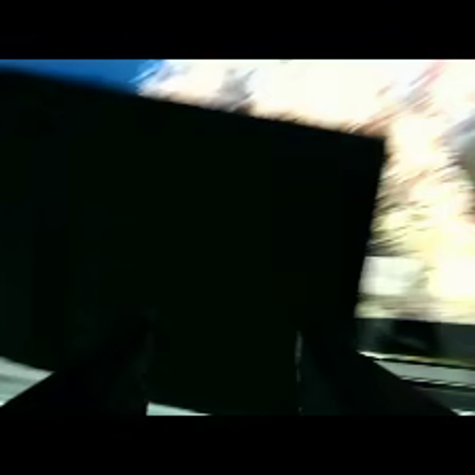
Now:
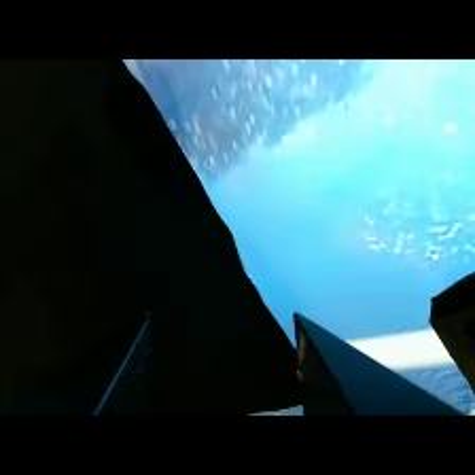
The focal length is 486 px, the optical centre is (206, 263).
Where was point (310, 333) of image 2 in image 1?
on the gripper
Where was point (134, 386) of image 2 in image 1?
on the gripper
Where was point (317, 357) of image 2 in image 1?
on the gripper
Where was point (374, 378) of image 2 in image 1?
on the gripper
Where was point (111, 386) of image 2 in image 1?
on the gripper
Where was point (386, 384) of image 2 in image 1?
on the gripper
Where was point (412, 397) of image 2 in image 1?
on the gripper
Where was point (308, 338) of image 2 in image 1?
on the gripper
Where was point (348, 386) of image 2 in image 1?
on the gripper
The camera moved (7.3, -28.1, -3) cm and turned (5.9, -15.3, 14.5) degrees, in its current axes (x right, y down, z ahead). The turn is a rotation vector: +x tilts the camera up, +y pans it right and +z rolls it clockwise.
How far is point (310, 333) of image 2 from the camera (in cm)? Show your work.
Match in image 1: it moves with the camera, so can't triangulate
Estimated depth ~ 14.6 cm
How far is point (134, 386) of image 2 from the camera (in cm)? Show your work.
Match in image 1: it moves with the camera, so can't triangulate
Estimated depth ~ 14.2 cm
